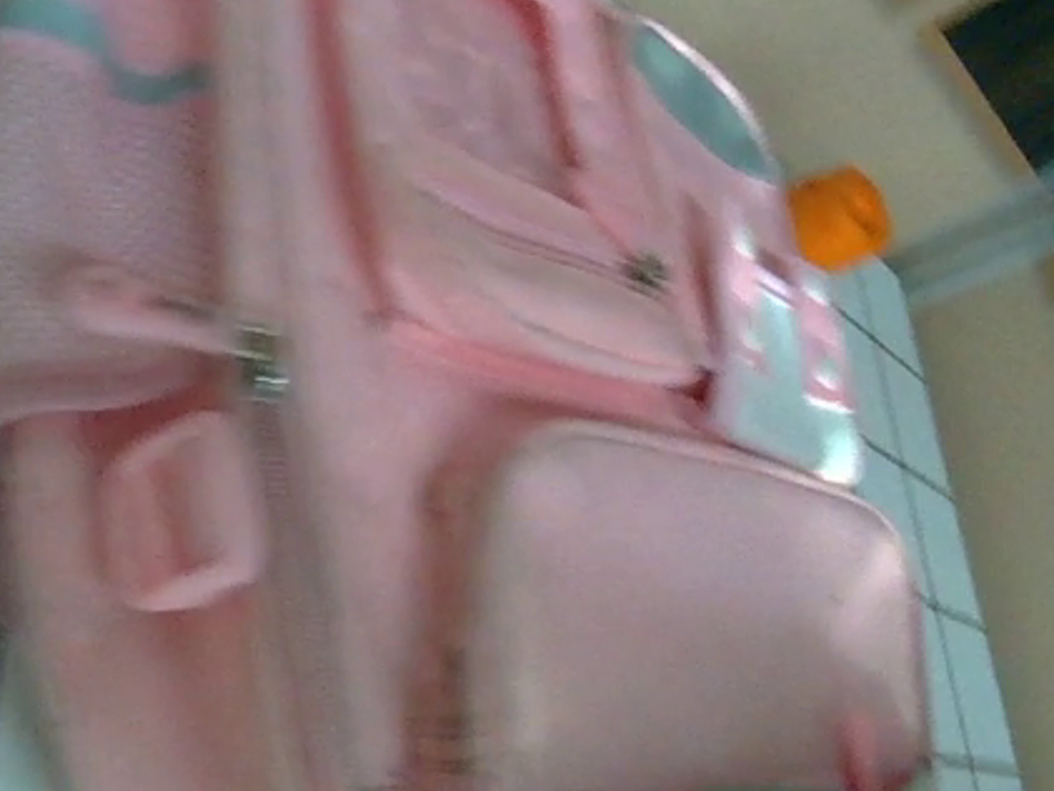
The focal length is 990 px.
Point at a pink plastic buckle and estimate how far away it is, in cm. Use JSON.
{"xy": [184, 514], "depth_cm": 18.6}
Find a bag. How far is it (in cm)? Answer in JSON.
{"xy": [394, 349], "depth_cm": 21.5}
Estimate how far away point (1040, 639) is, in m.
0.72
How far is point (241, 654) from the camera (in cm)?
18.6
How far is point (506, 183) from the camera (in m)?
0.25
